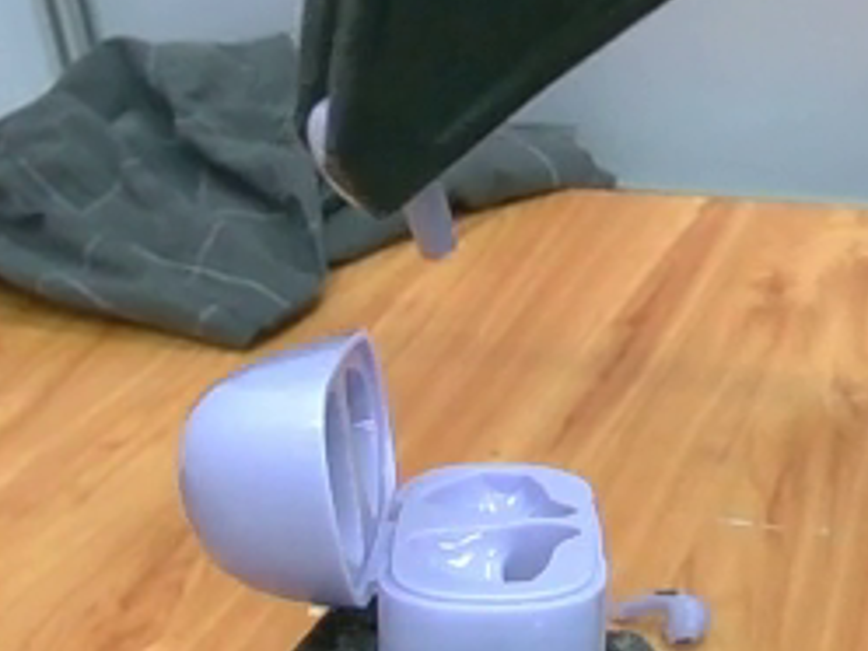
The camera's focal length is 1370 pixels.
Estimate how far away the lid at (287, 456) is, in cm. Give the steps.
True size ≈ 2.2 cm
Edge pixels: (287, 351), (287, 596)
Size in the image = 596 − 351 = 245 px
Depth = focal length × true size / size in the image = 1370 × 2.2 / 245 = 12.3 cm
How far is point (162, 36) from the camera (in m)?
0.93
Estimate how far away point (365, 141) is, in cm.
18.1
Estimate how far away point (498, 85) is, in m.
0.18
